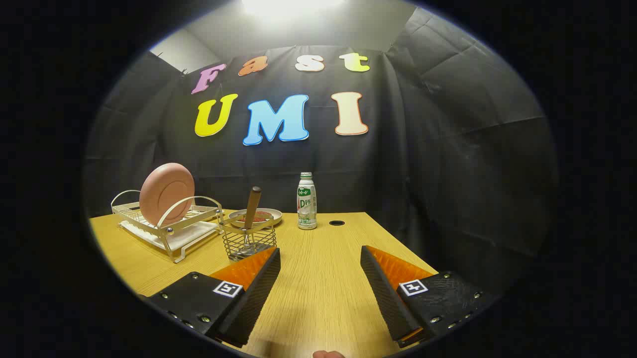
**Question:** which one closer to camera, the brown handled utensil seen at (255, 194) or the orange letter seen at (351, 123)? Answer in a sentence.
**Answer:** Of the two, the brown handled utensil seen at (255, 194) and the orange letter seen at (351, 123), the one nearest the camera is the brown handled utensil.

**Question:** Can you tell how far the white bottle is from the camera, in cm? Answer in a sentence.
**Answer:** The white bottle is at a depth of 47.9 cm.

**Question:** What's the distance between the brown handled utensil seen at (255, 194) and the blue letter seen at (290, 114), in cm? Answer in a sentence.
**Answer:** Taking depth into account, the brown handled utensil seen at (255, 194) and the blue letter seen at (290, 114) are 69.0 cm apart.

